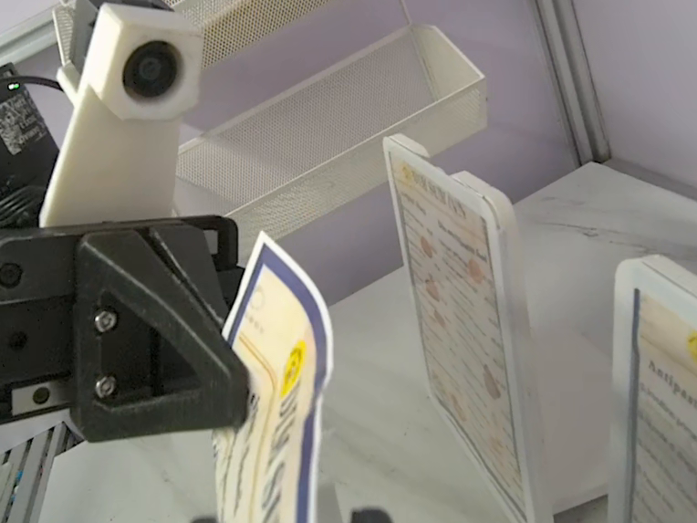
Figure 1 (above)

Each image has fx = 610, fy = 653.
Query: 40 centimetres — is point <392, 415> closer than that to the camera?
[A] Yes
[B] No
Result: [B] No
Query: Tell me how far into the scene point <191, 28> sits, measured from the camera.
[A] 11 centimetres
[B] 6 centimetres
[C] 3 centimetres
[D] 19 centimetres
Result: [D] 19 centimetres
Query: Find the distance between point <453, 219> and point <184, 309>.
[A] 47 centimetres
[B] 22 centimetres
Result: [B] 22 centimetres
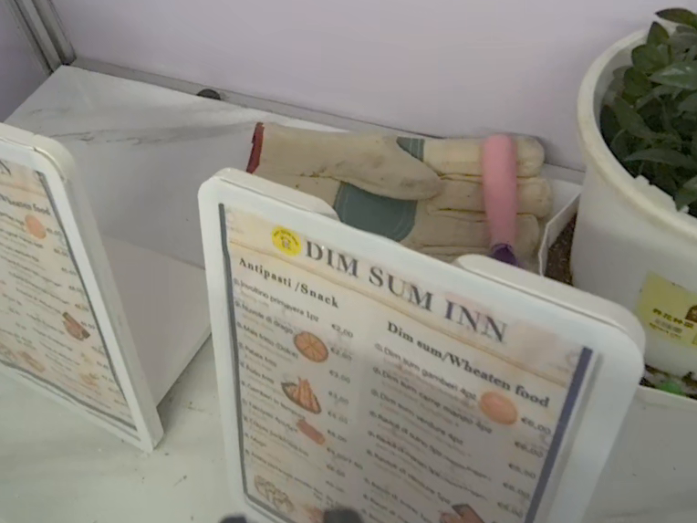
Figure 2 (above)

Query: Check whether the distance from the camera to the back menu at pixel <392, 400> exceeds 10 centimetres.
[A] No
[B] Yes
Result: [B] Yes
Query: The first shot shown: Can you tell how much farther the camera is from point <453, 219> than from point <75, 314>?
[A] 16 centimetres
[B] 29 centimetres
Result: [A] 16 centimetres
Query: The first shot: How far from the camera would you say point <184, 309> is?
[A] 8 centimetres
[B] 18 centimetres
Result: [B] 18 centimetres
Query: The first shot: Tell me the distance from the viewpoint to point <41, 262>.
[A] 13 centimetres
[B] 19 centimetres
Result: [B] 19 centimetres
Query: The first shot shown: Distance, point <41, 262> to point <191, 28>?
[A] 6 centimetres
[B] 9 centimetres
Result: [B] 9 centimetres
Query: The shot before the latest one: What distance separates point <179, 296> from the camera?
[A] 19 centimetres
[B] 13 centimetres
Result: [A] 19 centimetres
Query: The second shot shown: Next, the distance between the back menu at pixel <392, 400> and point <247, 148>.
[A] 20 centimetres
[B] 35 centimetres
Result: [B] 35 centimetres
